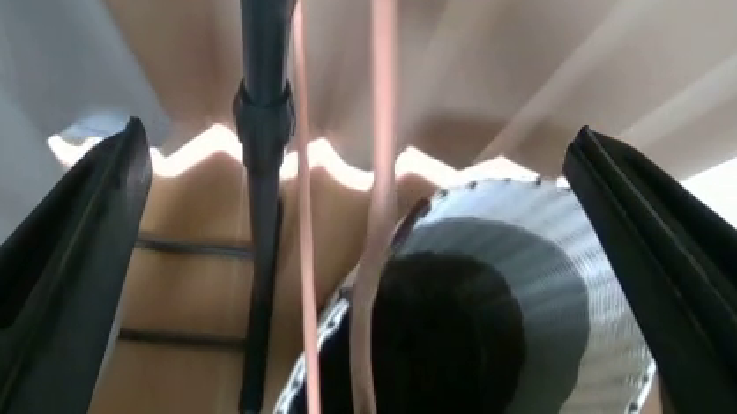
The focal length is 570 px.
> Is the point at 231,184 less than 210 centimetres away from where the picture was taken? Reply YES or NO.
YES
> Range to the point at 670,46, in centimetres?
71.7 centimetres
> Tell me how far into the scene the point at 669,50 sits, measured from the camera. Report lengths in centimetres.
72.1 centimetres
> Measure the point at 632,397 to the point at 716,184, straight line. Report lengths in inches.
19.8 inches
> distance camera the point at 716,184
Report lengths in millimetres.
979 millimetres
